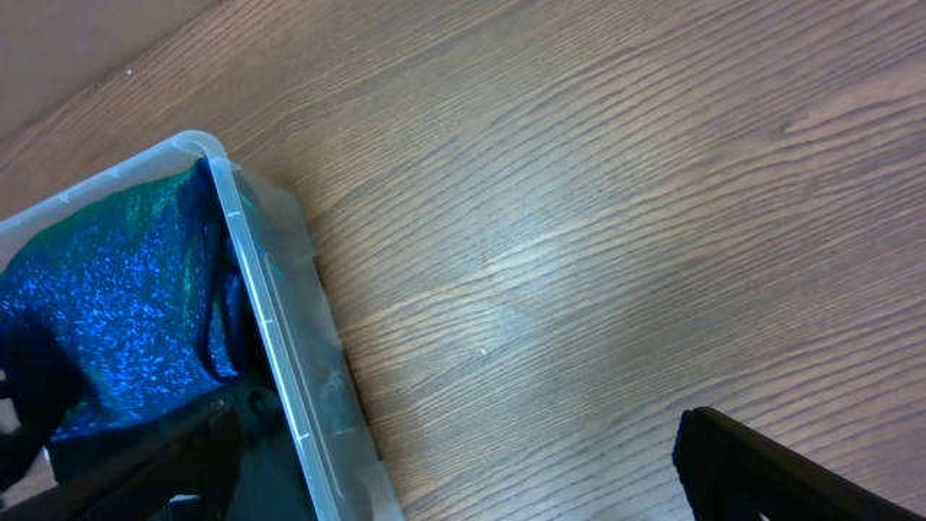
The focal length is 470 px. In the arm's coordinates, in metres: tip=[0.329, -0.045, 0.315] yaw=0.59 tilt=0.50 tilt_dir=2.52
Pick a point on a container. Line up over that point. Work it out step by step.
Container: pixel (352, 492)
Going straight down, the gripper lands at: (530, 311)
Offset right in the image ≈ -0.130 m
Offset up in the image ≈ -0.135 m
Image right, in the arm's axes = (cos(yaw), sin(yaw)) = (cos(0.59), sin(0.59)) = (0.831, 0.556)
Image up, in the arm's axes = (-sin(yaw), cos(yaw)) = (-0.556, 0.831)
Move = offset right × image right + offset up × image up = -0.130 × (0.831, 0.556) + (-0.135) × (-0.556, 0.831) = (-0.033, -0.184) m
Goal = tip + move = (0.329, -0.045) + (-0.033, -0.184) = (0.296, -0.229) m
Distance to move = √((-0.033)² + (-0.184)²) = 0.187 m
Lined up before the move (within 0.02 m)? 0.187 ≥ 0.02, so no
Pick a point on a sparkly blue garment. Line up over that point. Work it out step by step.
Sparkly blue garment: pixel (120, 282)
Going straight down, the gripper lands at: (530, 311)
Offset right in the image ≈ -0.284 m
Offset up in the image ≈ 0.024 m
Image right, in the arm's axes = (cos(yaw), sin(yaw)) = (cos(0.59), sin(0.59)) = (0.831, 0.556)
Image up, in the arm's axes = (-sin(yaw), cos(yaw)) = (-0.556, 0.831)
Move = offset right × image right + offset up × image up = -0.284 × (0.831, 0.556) + 0.024 × (-0.556, 0.831) = (-0.249, -0.138) m
Goal = tip + move = (0.329, -0.045) + (-0.249, -0.138) = (0.080, -0.183) m
Distance to move = √((-0.249)² + (-0.138)²) = 0.285 m
Lined up before the move (within 0.02 m)? 0.285 ≥ 0.02, so no
